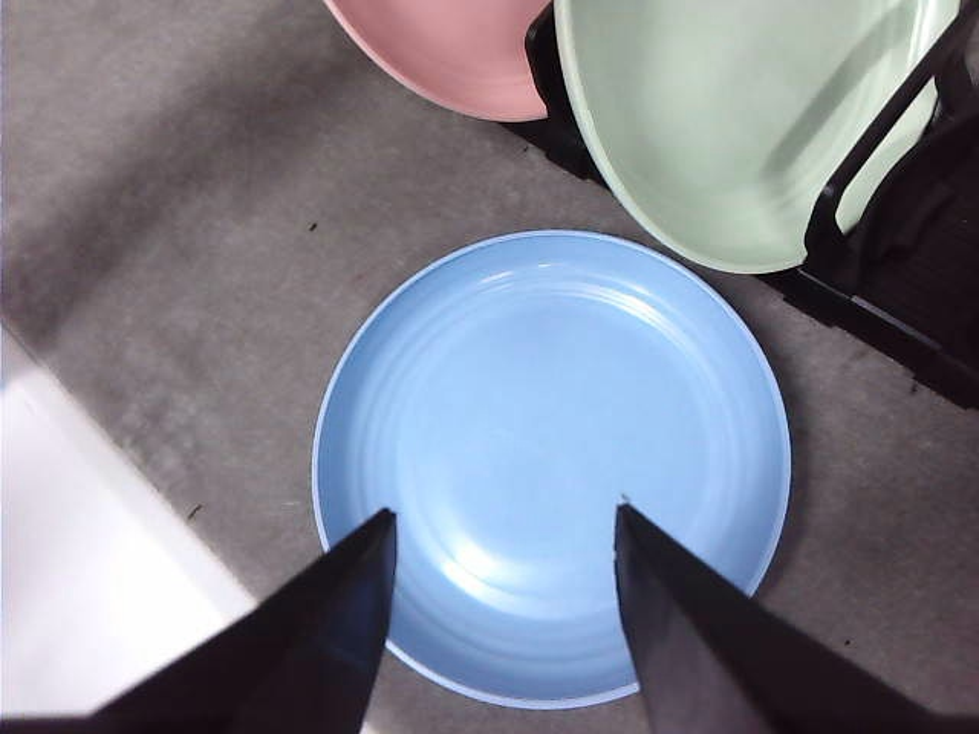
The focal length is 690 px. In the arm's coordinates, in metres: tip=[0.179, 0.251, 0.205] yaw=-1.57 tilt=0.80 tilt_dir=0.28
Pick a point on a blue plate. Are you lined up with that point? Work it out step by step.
Blue plate: at (551, 461)
Where the gripper would land if lowered straight down: (617, 597)
Gap right in the image ~ -0.025 m
Gap up in the image ~ 0.057 m
Image right, in the arm's axes = (cos(yaw), sin(yaw)) = (cos(-1.57), sin(-1.57)) = (0.001, -1.000)
Image up, in the arm's axes = (-sin(yaw), cos(yaw)) = (1.000, 0.001)
Move = gap right * image right + gap up * image up = -0.025 * (0.001, -1.000) + 0.057 * (1.000, 0.001) = (0.057, 0.025) m
Target = tip + move = (0.179, 0.251) + (0.057, 0.025) = (0.236, 0.276) m
Length of the move = sqrt(0.057**2 + 0.025**2) = 0.062 m
Lined up (within 0.02 m)? 0.062 >= 0.02, so no
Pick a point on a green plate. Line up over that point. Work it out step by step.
Green plate: at (735, 124)
Where the gripper would land if lowered straight down: (617, 597)
Gap right in the image ~ 0.064 m
Gap up in the image ~ 0.185 m
Image right, in the arm's axes = (cos(yaw), sin(yaw)) = (cos(-1.57), sin(-1.57)) = (0.001, -1.000)
Image up, in the arm's axes = (-sin(yaw), cos(yaw)) = (1.000, 0.001)
Move = gap right * image right + gap up * image up = 0.064 * (0.001, -1.000) + 0.185 * (1.000, 0.001) = (0.185, -0.064) m
Target = tip + move = (0.179, 0.251) + (0.185, -0.064) = (0.364, 0.187) m
Length of the move = sqrt(0.185**2 + (-0.064)**2) = 0.196 m
Lined up already (within 0.02 m)? 0.196 >= 0.02, so no
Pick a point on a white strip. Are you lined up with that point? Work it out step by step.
White strip: at (84, 581)
Where the gripper would land if lowered straight down: (617, 597)
Gap right in the image ~ -0.255 m
Gap up in the image ~ 0.009 m
Image right, in the arm's axes = (cos(yaw), sin(yaw)) = (cos(-1.57), sin(-1.57)) = (0.001, -1.000)
Image up, in the arm's axes = (-sin(yaw), cos(yaw)) = (1.000, 0.001)
Move = gap right * image right + gap up * image up = -0.255 * (0.001, -1.000) + 0.009 * (1.000, 0.001) = (0.009, 0.255) m
Target = tip + move = (0.179, 0.251) + (0.009, 0.255) = (0.188, 0.506) m
Length of the move = sqrt(0.009**2 + 0.255**2) = 0.255 m
Lined up (within 0.02 m)? 0.255 >= 0.02, so no
